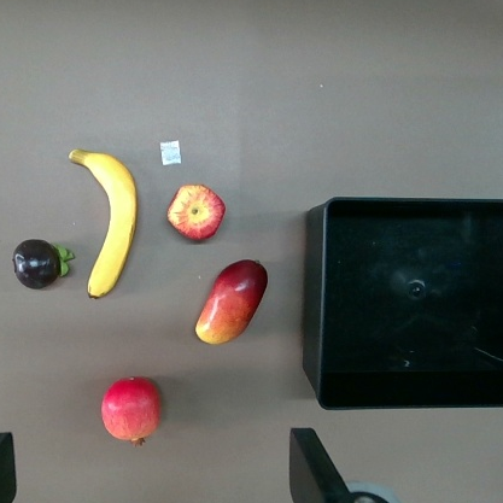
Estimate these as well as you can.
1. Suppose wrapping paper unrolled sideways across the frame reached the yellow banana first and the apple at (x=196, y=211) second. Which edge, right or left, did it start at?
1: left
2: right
1
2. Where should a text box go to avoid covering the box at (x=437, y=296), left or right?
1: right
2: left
2
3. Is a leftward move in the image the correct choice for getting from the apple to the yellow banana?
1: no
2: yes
2
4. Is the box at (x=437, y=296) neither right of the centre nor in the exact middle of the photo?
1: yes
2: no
2
